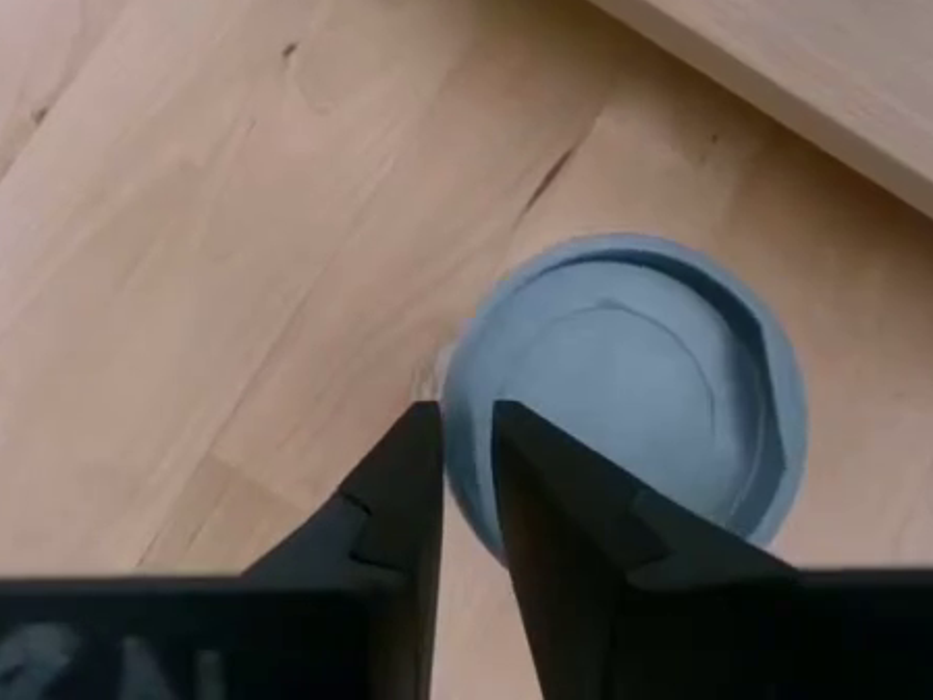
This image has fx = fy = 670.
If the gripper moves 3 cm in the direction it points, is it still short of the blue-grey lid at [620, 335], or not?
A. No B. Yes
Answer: A. No
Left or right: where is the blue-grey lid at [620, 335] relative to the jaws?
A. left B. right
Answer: B. right
